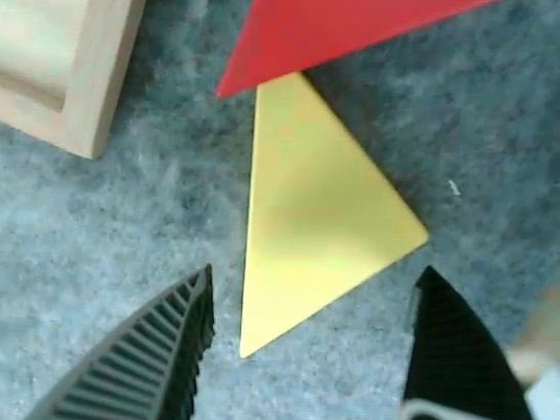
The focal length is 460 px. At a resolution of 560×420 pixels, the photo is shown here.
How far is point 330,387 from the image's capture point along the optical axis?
147mm

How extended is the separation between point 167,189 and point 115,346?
46 millimetres

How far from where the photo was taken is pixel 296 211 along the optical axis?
0.12 meters

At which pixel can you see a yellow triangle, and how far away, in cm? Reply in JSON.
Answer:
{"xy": [318, 205], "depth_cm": 12.1}

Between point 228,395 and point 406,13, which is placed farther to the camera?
point 228,395

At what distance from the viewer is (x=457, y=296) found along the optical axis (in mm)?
109

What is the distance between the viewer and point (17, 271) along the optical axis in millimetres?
137

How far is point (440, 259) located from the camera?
0.433 feet

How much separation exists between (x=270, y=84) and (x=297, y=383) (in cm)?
9.3

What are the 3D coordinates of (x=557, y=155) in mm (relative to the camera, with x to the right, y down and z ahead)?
(69, -14, 121)

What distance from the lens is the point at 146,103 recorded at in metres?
0.12

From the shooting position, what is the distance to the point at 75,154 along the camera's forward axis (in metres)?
0.12

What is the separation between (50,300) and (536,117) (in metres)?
0.14

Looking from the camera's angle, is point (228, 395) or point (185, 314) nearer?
point (185, 314)

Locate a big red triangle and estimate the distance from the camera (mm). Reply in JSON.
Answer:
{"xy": [364, 17], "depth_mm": 99}

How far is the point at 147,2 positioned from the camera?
108 millimetres

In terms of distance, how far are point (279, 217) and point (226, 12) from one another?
0.05 meters

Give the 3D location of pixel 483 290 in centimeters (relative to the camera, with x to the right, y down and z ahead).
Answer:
(5.7, 2.3, 13.5)
